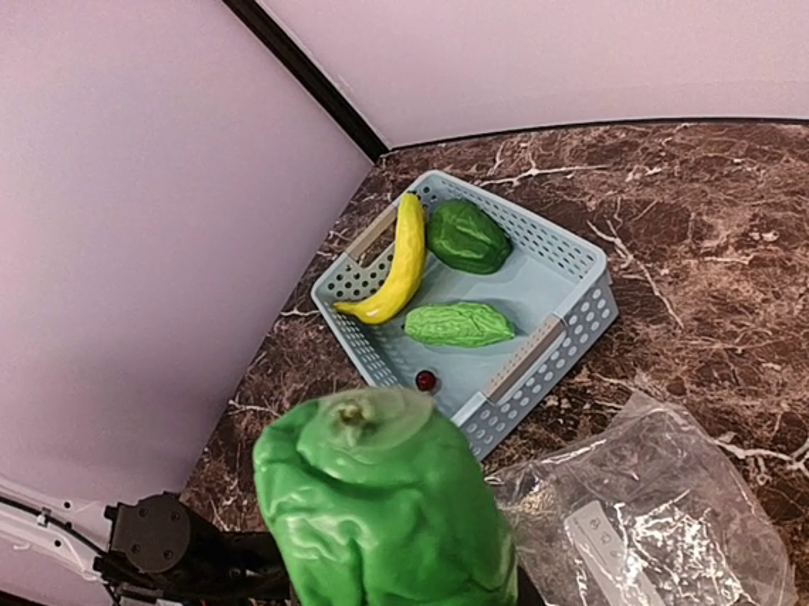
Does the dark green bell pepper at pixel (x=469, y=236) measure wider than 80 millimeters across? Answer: Yes.
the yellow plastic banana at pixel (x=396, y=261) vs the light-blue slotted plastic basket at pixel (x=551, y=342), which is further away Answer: It's the yellow plastic banana.
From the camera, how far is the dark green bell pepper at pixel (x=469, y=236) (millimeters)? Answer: Approximately 500 millimeters.
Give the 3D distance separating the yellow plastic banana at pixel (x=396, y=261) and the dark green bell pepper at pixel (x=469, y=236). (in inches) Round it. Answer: About 3 inches, straight-line.
